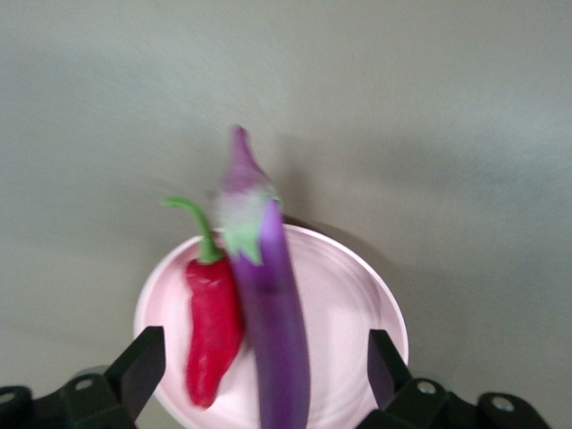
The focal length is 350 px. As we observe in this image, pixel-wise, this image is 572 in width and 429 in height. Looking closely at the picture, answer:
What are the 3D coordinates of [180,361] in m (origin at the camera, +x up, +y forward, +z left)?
(-0.116, 0.278, 0.088)

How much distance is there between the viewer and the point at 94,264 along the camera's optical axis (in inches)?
10.94

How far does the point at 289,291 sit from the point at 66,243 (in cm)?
19.2

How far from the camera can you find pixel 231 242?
0.632ft

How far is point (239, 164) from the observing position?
0.184 metres

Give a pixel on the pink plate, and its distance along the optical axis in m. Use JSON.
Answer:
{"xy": [349, 303], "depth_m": 0.249}

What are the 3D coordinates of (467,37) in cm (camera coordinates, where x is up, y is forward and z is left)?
(10.8, 20.6, -10.8)

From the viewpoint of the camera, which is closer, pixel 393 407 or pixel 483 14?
pixel 393 407

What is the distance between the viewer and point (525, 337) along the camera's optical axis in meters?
0.252

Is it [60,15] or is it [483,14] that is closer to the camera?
[483,14]

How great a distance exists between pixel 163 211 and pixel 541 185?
261mm

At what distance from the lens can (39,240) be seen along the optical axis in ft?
0.910

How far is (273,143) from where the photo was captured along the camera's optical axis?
235 millimetres

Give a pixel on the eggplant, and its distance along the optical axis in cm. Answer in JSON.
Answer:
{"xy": [272, 322], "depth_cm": 21.0}

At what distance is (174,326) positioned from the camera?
0.271 metres

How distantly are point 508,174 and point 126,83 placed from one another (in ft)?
0.863

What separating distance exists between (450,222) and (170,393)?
0.825 feet

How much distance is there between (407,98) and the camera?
0.219 metres

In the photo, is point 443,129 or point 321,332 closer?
point 443,129
